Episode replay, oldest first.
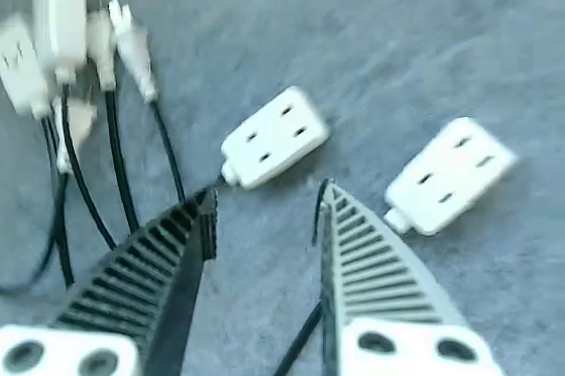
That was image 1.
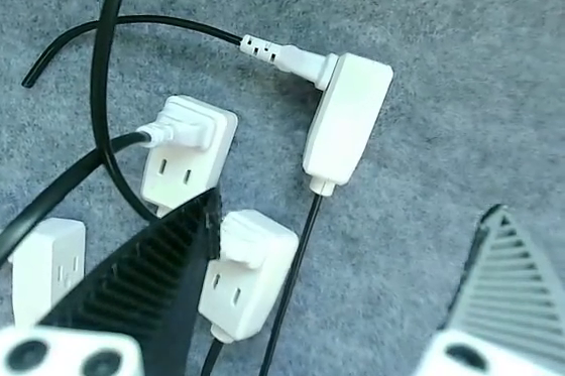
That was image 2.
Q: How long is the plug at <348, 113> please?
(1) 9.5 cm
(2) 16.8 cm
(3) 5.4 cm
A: 3
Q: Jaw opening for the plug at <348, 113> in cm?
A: 2.1 cm.
